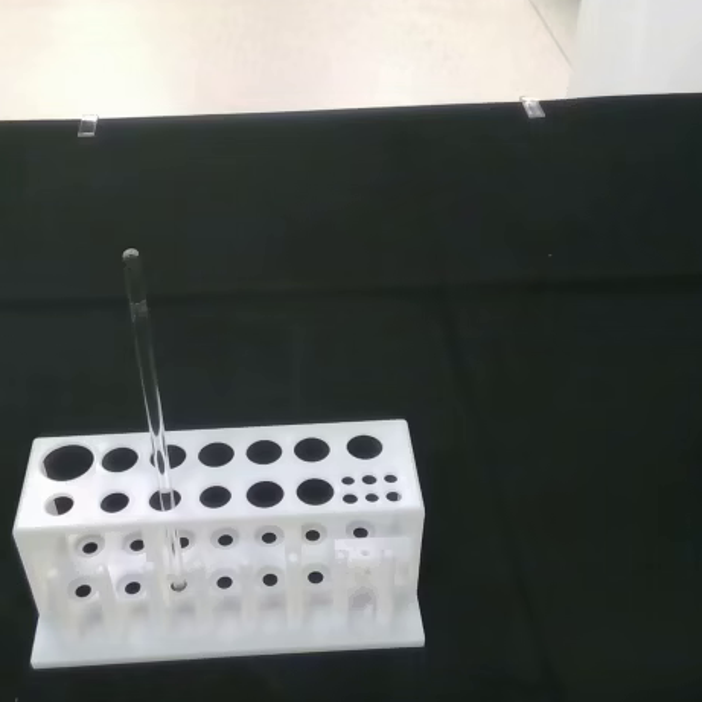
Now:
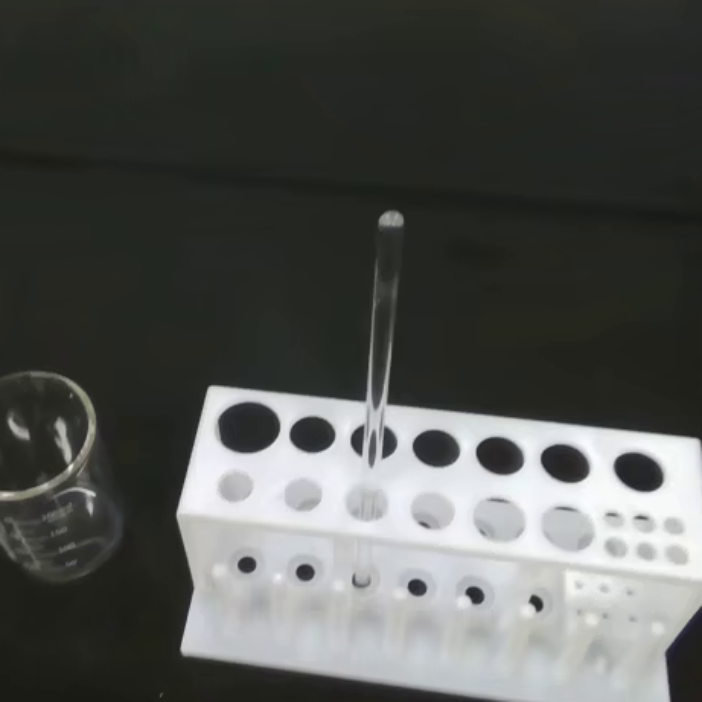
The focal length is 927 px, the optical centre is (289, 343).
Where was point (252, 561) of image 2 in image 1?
[87, 587]
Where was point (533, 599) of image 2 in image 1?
[316, 575]
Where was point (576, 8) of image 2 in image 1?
[316, 156]
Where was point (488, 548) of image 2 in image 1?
[258, 513]
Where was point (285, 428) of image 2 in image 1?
[98, 459]
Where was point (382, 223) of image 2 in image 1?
[125, 256]
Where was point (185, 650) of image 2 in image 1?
[34, 663]
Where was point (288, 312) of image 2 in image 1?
[104, 399]
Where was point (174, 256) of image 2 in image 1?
[2, 371]
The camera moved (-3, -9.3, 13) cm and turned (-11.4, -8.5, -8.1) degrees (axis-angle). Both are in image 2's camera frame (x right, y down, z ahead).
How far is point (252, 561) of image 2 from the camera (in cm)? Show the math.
Same point in image 1: (87, 587)
Lens distortion: small
Without the rotation = (87, 587) rotated by (11.4, 8.5, 8.1) degrees = (213, 375)
Disparity in y = 375 - 561 = -186 px
Pixels from centre = 375 - 343 = 32 px
Depth = (focal length · move down - pixels from centre · move ahead) / disparity = (927 · (-9.3) - 32 · 13) / (-186) = (-8621.1 - 416) / (-186) = -9037.1 / (-186) = 48.6 cm
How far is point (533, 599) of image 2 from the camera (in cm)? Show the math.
Same point in image 1: (316, 575)
Lens distortion: small
Without the rotation = (316, 575) rotated by (11.4, 8.5, 8.1) degrees = (433, 399)
Disparity in y = 399 - 599 = -200 px
Pixels from centre = 399 - 343 = 56 px
Depth = (focal length · move down - pixels from centre · move ahead) / disparity = (927 · (-9.3) - 56 · 13) / (-200) = (-8621.1 - 728) / (-200) = -9349.1 / (-200) = 46.7 cm
